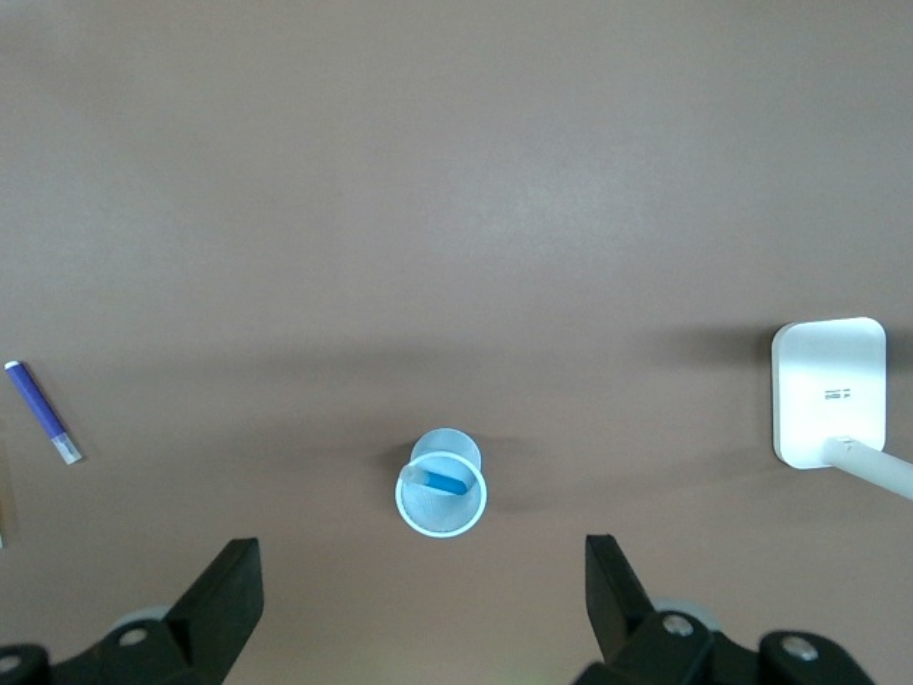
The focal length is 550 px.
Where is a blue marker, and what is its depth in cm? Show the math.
Pixel: (23, 381)
Edge pixels: (11, 361), (74, 461)
Apparent size = sqrt((74 - 11)^2 + (461 - 361)^2) = 118 px
Actual size: about 13.2 cm
Depth = focal length * actual size / apparent size = 550 * 13.2 / 118 = 61.5 cm
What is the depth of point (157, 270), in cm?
61.2
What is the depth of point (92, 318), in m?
0.621
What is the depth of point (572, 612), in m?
0.669
